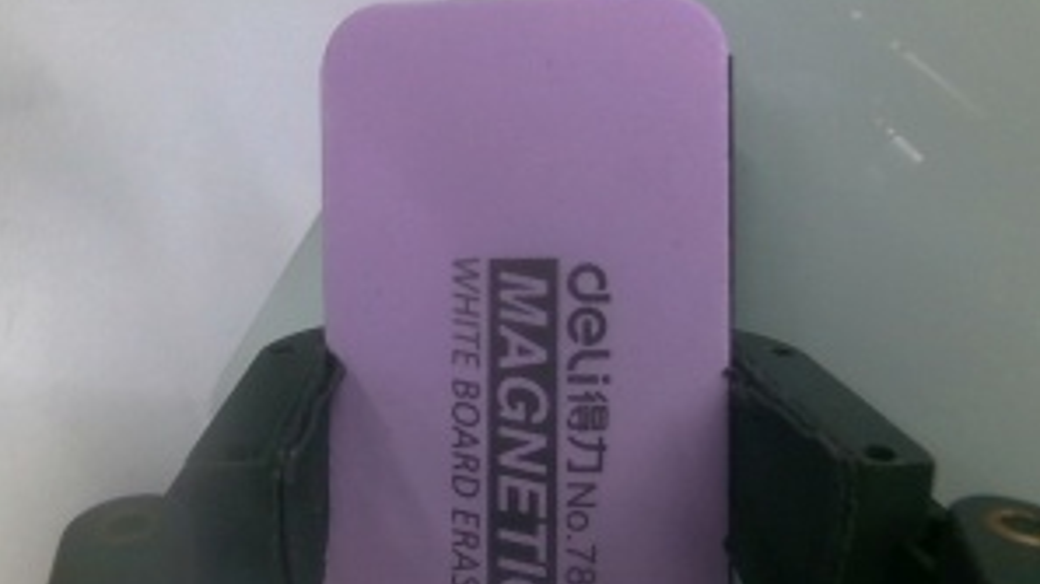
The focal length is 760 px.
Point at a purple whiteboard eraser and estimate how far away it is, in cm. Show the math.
Position in the image: (523, 117)
Edge pixels: (348, 375), (723, 375)
Span in pixels = 723 - 348 = 375 px
Physical span ~ 4.3 cm
Depth = focal length * physical span / span in pixels = 760 * 4.3 / 375 = 8.7 cm
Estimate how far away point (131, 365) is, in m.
0.231
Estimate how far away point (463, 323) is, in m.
0.089
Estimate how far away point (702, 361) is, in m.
0.086
